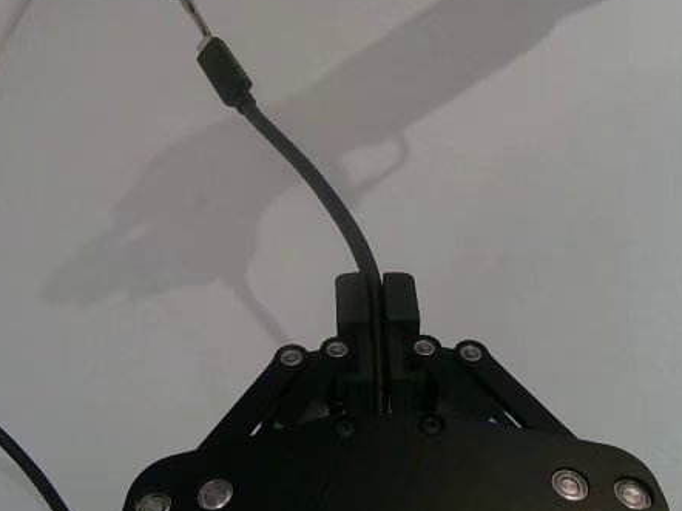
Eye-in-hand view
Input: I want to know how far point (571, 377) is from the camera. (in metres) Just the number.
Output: 0.241
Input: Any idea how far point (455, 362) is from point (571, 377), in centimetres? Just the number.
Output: 11.3
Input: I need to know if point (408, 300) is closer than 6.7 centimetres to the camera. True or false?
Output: false
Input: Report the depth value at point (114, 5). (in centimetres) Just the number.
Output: 53.1
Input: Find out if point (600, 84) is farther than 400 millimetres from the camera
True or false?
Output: false
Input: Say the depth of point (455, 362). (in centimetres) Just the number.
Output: 15.0
